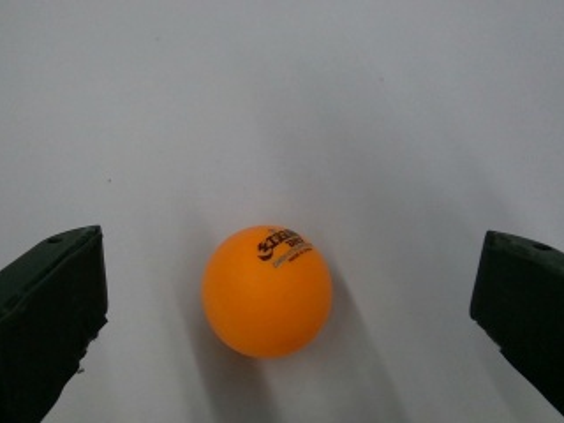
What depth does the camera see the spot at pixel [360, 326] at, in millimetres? 140 millimetres
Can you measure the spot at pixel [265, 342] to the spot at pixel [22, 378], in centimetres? 6.2 centimetres
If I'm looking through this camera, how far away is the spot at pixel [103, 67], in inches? 6.6 inches
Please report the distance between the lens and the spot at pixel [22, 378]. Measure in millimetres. 57 millimetres
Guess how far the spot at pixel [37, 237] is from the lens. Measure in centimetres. 14.0 centimetres
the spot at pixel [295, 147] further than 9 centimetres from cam yes
